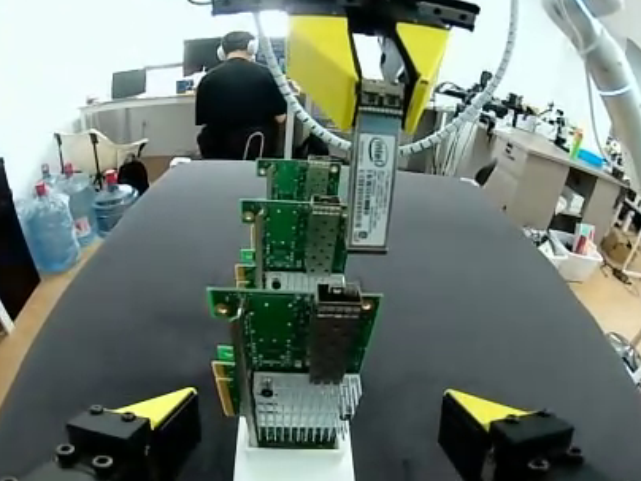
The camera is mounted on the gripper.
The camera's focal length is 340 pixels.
Prompt: quick check: the white stand at [295, 480] or the metal port at [333, 338] closer to cam?
Response: the metal port

Prompt: Am I right that the black table at [99, 315] is closer to the camera than the surface at [532, 405], or not? True or false?
Response: false

Prompt: depth from camera for the surface at [261, 267]
Response: about 19.5 centimetres

